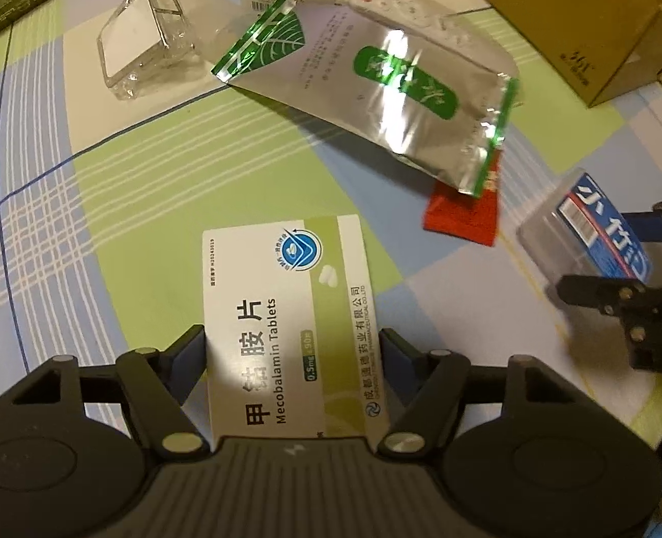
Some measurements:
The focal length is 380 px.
(1) Say whether the spot at pixel (334, 133) is located less than 300mm from the camera that shot this.
Solution: yes
(2) Which sits closer to the camera, the spot at pixel (212, 97) or the spot at pixel (139, 306), in this frame?
Solution: spot at pixel (139, 306)
(3) How far are the spot at pixel (525, 309) and the spot at pixel (139, 306) from each other in millimeters? Number only.
Solution: 218
(4) In terms of distance from the camera, does the spot at pixel (36, 32) exceed the spot at pixel (525, 309)?
Solution: yes
(5) what's the real distance the spot at pixel (212, 97) to the spot at pixel (554, 171)
I need it in millimeters. Number only.
Solution: 247
(6) distance from camera to the spot at pixel (554, 171) in millimeters? Number only.
Solution: 233
(7) Based on this photo, what's the distance between the spot at pixel (36, 32) and the spot at pixel (399, 15) in millimeters? Number only.
Solution: 359
